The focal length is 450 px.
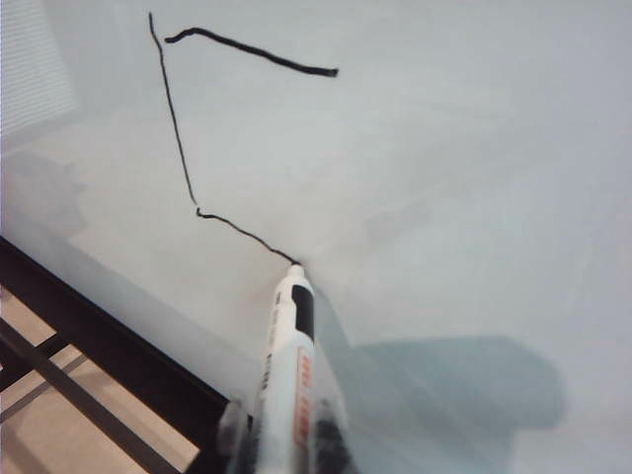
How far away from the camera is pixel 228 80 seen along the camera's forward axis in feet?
0.52

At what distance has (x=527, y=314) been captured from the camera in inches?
5.19

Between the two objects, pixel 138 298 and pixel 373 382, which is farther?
pixel 138 298

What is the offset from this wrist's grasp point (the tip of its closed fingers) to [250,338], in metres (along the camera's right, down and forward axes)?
(-0.031, 0.020, 0.156)

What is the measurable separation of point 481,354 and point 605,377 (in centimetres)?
3.6

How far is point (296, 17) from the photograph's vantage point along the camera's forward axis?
0.422 feet

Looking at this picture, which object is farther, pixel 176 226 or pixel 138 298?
pixel 138 298

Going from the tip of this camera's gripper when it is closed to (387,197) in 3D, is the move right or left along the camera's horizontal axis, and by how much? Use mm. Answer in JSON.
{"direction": "right", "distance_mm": 30}

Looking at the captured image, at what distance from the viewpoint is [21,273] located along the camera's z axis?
459 millimetres

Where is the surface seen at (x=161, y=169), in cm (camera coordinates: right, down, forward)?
(-7.7, -3.2, 21.7)

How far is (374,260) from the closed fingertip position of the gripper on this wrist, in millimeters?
75

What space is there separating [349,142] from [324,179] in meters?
0.02

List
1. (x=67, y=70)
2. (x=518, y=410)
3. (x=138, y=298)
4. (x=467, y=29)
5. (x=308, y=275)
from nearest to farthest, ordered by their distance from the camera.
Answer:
(x=467, y=29), (x=518, y=410), (x=308, y=275), (x=67, y=70), (x=138, y=298)

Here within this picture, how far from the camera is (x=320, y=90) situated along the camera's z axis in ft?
0.45

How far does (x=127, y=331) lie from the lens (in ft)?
1.25

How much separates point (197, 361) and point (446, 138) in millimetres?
265

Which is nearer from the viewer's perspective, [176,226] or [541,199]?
[541,199]

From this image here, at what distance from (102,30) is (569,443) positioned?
0.774 ft

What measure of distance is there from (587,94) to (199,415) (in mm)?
309

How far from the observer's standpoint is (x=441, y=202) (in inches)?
5.13

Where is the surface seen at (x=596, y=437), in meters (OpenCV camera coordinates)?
(0.085, 0.063, 0.139)

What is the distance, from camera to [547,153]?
106 mm

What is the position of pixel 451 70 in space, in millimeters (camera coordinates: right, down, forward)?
(32, -40, 110)

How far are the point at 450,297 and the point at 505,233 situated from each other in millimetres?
32

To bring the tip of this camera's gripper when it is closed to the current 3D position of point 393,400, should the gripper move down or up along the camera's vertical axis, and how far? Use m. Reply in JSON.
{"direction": "down", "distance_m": 0.035}

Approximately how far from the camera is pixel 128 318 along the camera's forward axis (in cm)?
37.1

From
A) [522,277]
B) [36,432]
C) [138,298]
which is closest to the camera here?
[522,277]
